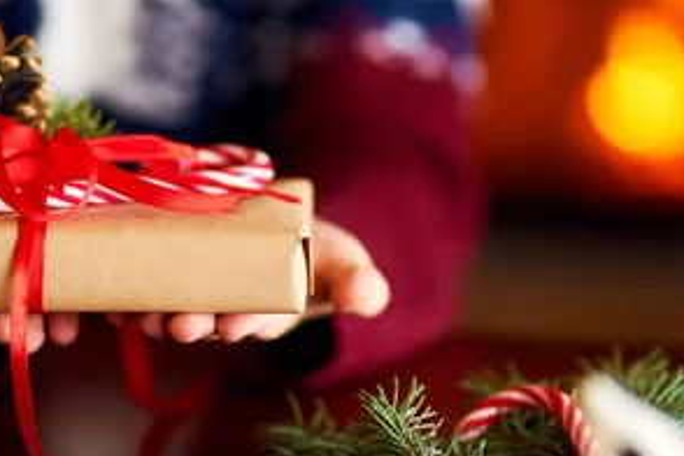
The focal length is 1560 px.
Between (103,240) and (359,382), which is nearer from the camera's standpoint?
(103,240)

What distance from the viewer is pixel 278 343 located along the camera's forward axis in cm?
85

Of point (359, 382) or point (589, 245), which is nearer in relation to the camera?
point (359, 382)

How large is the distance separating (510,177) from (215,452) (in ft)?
4.50

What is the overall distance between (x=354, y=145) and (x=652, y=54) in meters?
1.01

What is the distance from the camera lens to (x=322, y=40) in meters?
1.12

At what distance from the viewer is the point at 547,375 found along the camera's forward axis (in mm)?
850

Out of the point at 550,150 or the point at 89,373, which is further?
the point at 550,150

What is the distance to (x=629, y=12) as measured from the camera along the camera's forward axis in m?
1.98

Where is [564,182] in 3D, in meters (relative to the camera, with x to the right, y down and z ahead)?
(0.29, -0.06, 2.04)

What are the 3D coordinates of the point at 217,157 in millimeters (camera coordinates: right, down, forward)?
(-56, -32, 702)

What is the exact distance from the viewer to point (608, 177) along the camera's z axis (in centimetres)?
201

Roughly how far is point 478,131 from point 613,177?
0.61 feet

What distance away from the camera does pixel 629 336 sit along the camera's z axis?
1.76m

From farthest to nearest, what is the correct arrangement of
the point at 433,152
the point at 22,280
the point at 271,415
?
1. the point at 433,152
2. the point at 271,415
3. the point at 22,280

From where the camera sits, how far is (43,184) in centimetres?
62

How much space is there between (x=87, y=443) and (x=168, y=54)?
1.72 feet

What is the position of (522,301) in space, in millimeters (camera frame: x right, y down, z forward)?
(224, 91, 1934)

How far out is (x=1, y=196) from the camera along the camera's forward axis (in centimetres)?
61

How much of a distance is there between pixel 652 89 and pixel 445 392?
1.22 metres

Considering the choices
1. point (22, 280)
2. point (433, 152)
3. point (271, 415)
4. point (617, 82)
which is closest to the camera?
point (22, 280)

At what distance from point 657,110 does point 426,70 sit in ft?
3.07

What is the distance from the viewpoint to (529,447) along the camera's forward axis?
624 mm
